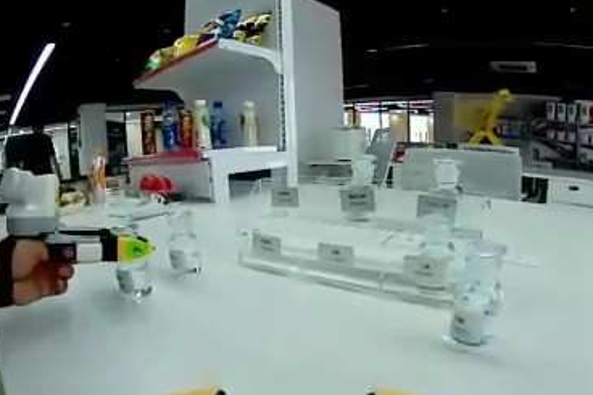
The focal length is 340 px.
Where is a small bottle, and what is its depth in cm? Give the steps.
Pixel: (184, 249)
Endpoints: (185, 210), (185, 273)
Size in the image = 273 − 210 = 63 px
Actual size ≈ 8.8 cm
Distance from the camera = focal length × actual size / size in the image = 340 × 8.8 / 63 = 47.5 cm
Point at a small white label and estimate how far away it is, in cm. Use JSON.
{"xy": [331, 253], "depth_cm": 42.0}
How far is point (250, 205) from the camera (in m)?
0.991
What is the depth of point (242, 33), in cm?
108.5
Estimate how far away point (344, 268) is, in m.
0.414
